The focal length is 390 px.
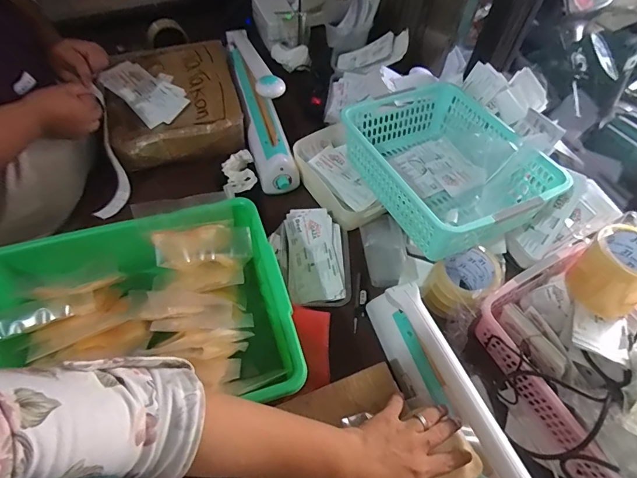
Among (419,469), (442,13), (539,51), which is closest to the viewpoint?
(419,469)

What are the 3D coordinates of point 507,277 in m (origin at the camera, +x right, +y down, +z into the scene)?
(0.284, 0.057, 0.589)

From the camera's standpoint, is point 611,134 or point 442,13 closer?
point 442,13

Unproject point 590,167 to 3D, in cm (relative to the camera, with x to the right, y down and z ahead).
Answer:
(85.1, -22.3, 122.9)

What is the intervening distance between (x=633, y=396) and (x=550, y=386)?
3.37 inches

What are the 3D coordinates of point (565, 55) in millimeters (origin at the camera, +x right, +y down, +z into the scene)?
(696, -519, 1110)

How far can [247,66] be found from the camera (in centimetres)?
90.3

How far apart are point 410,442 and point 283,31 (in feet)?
3.062

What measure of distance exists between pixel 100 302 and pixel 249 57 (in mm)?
633

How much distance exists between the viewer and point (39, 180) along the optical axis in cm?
64.3

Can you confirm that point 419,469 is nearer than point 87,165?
Yes

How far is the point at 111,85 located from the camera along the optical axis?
2.522 ft

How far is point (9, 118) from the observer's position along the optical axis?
0.565m

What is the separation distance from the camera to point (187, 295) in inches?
21.09

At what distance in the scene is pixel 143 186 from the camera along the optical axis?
808 millimetres

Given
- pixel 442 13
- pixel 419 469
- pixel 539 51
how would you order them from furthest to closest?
pixel 539 51
pixel 442 13
pixel 419 469

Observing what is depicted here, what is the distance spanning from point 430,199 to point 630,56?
165.1 centimetres

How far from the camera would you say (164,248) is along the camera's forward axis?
56.2 cm

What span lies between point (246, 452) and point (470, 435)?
284mm

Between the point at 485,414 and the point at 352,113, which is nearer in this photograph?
the point at 485,414

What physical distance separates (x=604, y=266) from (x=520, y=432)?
0.261 m

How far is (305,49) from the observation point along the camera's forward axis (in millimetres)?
935

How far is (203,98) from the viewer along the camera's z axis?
2.611 feet
